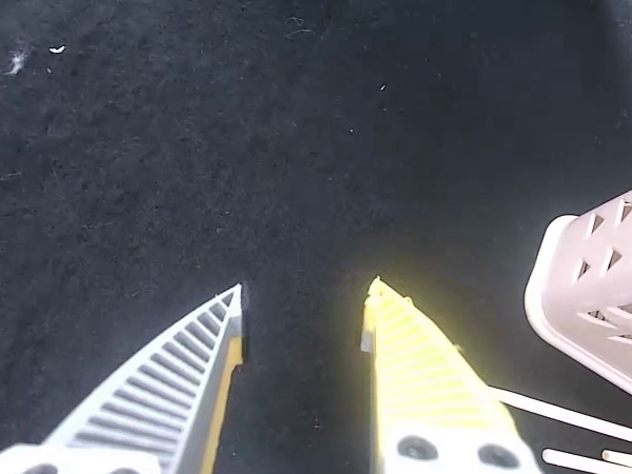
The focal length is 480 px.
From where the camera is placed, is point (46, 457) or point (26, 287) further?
point (26, 287)

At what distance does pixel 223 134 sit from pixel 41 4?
0.322 ft

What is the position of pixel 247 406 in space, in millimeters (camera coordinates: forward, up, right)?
(182, -64, -26)

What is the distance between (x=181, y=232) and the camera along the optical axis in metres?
0.195

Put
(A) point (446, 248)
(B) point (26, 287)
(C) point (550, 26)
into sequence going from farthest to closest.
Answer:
(C) point (550, 26) > (A) point (446, 248) > (B) point (26, 287)

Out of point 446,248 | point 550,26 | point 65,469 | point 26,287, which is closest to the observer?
point 65,469

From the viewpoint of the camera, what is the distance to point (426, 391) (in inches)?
3.57

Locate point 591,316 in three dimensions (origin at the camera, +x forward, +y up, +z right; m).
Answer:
(0.197, -0.032, 0.110)

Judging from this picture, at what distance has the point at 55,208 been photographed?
0.607 feet

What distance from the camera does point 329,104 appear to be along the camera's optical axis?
23.4cm

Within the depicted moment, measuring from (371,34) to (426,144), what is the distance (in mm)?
68

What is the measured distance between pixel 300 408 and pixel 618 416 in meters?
0.144

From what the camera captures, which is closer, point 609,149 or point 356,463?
point 356,463

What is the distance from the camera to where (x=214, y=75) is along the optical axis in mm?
222

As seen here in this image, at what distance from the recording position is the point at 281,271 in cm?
20.2

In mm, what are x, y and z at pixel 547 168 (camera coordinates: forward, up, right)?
(254, 36, 120)

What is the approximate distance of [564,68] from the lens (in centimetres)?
28.1

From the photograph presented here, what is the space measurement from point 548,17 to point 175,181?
0.245m

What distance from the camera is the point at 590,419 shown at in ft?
0.703

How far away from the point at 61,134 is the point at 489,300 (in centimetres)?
19.8

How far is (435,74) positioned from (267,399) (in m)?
0.185

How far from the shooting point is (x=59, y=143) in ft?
0.632
